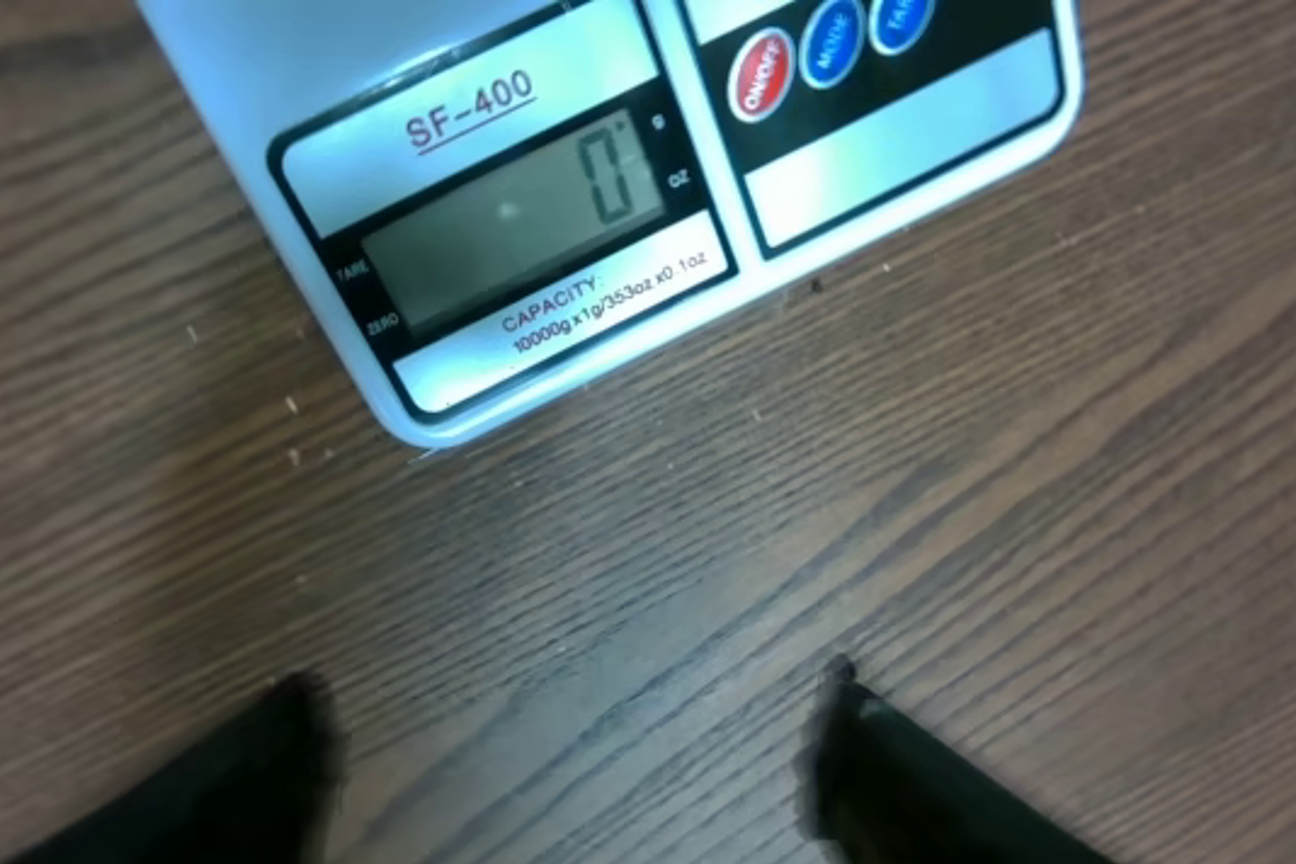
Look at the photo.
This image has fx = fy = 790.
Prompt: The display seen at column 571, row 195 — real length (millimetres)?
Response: ~52 mm

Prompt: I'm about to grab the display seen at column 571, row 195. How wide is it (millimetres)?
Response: ~20 mm

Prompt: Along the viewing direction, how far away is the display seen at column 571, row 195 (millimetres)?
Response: ~140 mm

